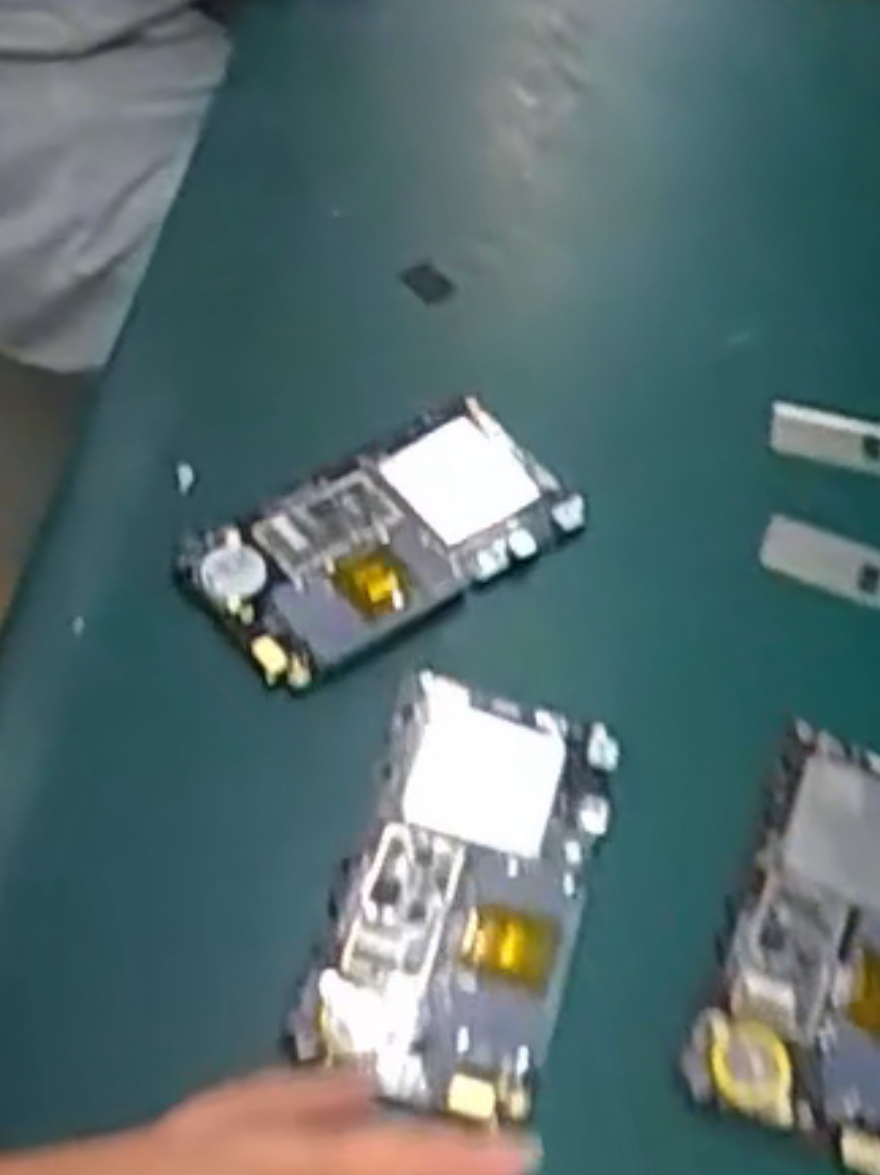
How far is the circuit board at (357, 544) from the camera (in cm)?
55.8
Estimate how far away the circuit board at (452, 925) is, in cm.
48.1
